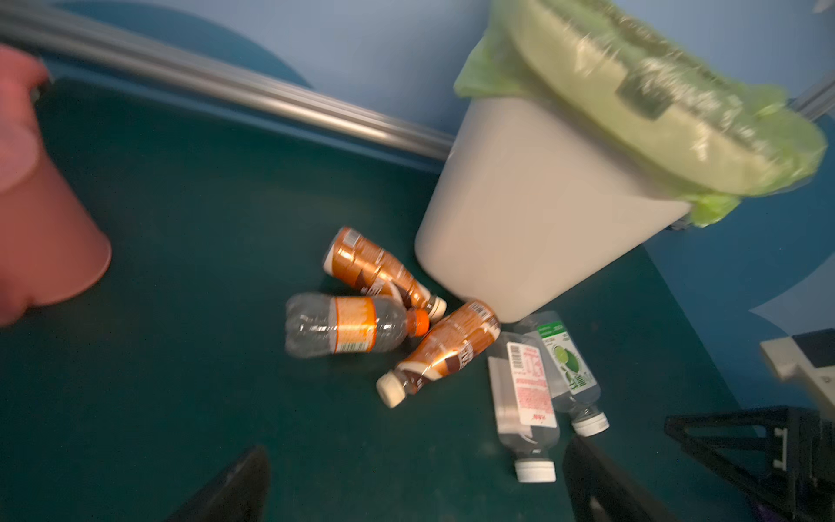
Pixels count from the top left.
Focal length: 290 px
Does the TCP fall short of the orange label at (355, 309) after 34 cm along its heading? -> no
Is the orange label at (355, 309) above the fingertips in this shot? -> yes
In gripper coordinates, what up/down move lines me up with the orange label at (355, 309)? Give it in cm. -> 7.2 cm down
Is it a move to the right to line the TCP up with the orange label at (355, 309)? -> no
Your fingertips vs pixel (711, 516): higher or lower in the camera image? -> higher
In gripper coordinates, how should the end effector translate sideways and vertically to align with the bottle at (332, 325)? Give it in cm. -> 7.7 cm left, 7.8 cm down
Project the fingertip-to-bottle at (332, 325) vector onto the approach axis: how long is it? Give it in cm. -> 18.1 cm
